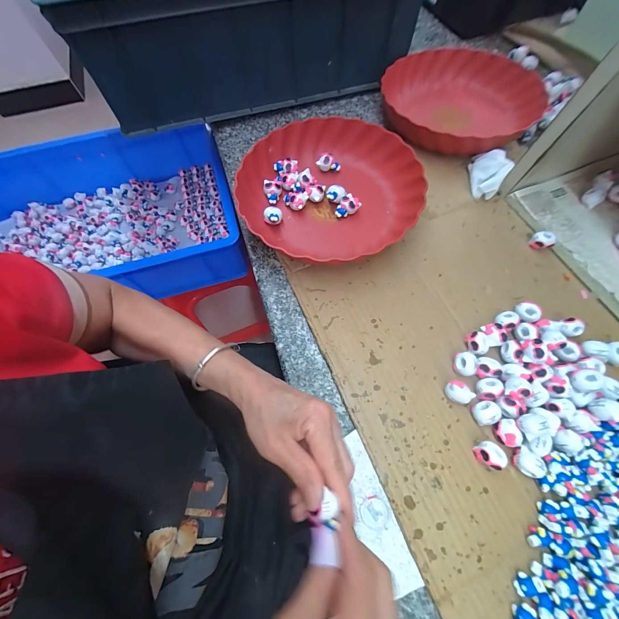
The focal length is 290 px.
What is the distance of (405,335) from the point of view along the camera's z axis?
0.34 m

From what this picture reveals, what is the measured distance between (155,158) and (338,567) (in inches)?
35.68

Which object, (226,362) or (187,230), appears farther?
(187,230)

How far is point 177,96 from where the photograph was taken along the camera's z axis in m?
0.45

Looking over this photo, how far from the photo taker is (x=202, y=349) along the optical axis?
28.4 cm

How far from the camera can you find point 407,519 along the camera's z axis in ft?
0.88

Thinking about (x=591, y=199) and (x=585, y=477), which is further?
(x=591, y=199)

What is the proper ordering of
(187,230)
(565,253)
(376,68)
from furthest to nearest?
(187,230) → (376,68) → (565,253)

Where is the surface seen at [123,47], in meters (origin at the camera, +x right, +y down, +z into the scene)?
(-0.247, -0.349, 0.382)

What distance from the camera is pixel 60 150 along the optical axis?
2.325 ft

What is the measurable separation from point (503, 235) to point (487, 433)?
0.26 metres

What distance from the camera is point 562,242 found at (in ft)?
1.23

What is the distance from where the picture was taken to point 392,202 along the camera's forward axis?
41.4 cm

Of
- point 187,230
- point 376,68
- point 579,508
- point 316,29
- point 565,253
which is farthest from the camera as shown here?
point 187,230

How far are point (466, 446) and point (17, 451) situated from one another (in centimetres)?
34.9

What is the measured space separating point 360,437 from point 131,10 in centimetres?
56.7

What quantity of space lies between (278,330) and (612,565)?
0.37m

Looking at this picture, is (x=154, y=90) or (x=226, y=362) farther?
(x=154, y=90)

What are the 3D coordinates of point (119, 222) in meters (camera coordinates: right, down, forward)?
(-0.486, -0.223, 0.733)

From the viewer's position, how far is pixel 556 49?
19.96 inches

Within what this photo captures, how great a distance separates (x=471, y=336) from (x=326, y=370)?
169mm

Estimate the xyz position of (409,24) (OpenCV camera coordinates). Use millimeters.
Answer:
(149, -425, 428)

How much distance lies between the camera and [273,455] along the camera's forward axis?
226 mm
